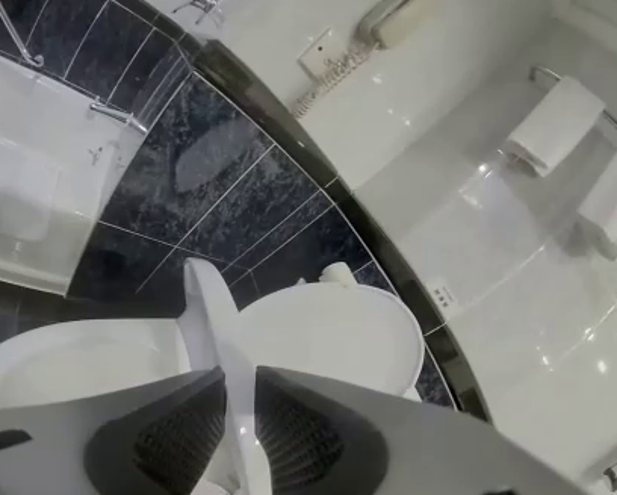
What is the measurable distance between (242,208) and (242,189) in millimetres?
65

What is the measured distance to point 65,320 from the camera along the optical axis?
45.6cm

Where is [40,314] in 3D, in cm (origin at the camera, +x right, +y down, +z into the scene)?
(-82.4, 22.2, 38.2)

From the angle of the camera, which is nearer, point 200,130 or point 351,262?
point 200,130

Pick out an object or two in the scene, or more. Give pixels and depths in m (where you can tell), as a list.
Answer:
- toilet seat (200,308)
- raised lid (339,332): 0.444 m
- bowl (58,365): 0.207 m

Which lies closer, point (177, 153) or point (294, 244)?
point (177, 153)

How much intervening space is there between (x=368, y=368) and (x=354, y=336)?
0.211ft

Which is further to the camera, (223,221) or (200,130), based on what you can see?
(223,221)

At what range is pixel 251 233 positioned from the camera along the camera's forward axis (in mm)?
702

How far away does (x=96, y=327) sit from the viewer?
0.28m

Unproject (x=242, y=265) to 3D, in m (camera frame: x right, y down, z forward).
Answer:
(-0.244, 0.070, 0.827)

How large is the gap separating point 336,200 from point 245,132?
40.4cm

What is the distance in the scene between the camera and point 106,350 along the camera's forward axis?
0.30m

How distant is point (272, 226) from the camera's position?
720mm

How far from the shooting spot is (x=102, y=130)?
60.0 cm

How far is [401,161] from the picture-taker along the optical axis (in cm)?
70.0

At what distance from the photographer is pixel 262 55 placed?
0.33 m

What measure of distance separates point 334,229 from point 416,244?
0.818ft
